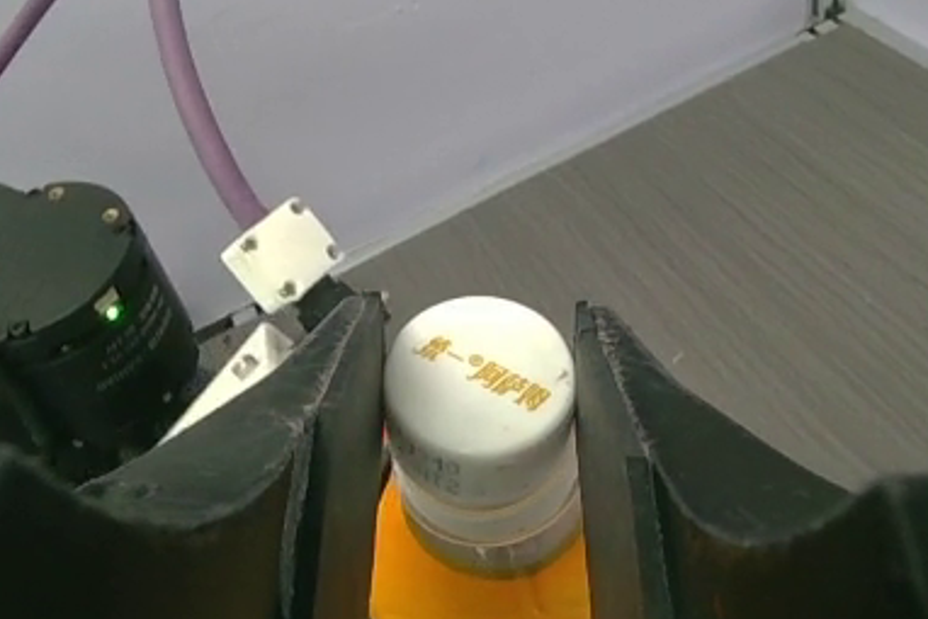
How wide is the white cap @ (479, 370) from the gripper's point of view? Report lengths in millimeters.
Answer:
roughly 25 mm
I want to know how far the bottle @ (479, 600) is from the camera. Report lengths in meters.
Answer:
roughly 0.16 m
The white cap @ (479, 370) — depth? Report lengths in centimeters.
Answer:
roughly 13 cm
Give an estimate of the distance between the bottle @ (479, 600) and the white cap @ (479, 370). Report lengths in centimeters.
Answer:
roughly 5 cm
